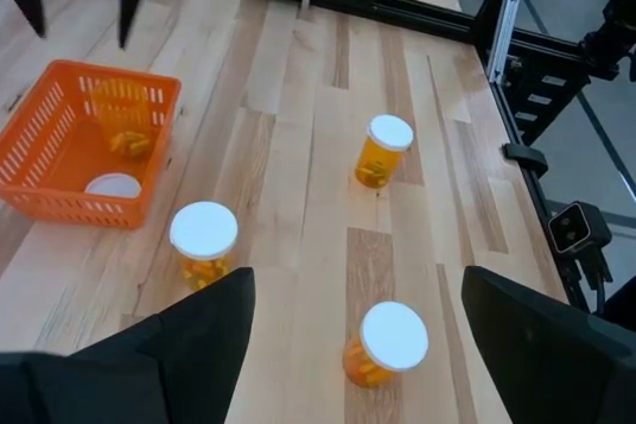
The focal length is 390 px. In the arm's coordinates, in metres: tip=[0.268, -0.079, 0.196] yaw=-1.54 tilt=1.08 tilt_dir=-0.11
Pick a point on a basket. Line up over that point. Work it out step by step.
Basket: pixel (49, 153)
Going straight down, the gripper lands: below the picture
Gap right in the picture ~ -0.217 m
Gap up in the picture ~ 0.203 m
Picture right, in the arm's axes = (cos(yaw), sin(yaw)) = (cos(-1.54), sin(-1.54)) = (0.031, -1.000)
Picture up, in the arm's axes = (-sin(yaw), cos(yaw)) = (1.000, 0.031)
Move = gap right * picture right + gap up * picture up = -0.217 * (0.031, -1.000) + 0.203 * (1.000, 0.031) = (0.196, 0.223) m
Target = tip + move = (0.268, -0.079) + (0.196, 0.223) = (0.464, 0.144) m
Length of the move = sqrt(0.196**2 + 0.223**2) = 0.297 m
Lined up to begin with (within 0.02 m)? 0.297 >= 0.02, so no
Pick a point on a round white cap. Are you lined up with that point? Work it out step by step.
Round white cap: pixel (389, 131)
Going straight down, the gripper lands: below the picture
Gap right in the picture ~ 0.083 m
Gap up in the picture ~ 0.252 m
Picture right, in the arm's axes = (cos(yaw), sin(yaw)) = (cos(-1.54), sin(-1.54)) = (0.031, -1.000)
Picture up, in the arm's axes = (-sin(yaw), cos(yaw)) = (1.000, 0.031)
Move = gap right * picture right + gap up * picture up = 0.083 * (0.031, -1.000) + 0.252 * (1.000, 0.031) = (0.255, -0.075) m
Target = tip + move = (0.268, -0.079) + (0.255, -0.075) = (0.523, -0.154) m
Length of the move = sqrt(0.255**2 + (-0.075)**2) = 0.266 m
Lined up (within 0.02 m)? 0.266 >= 0.02, so no
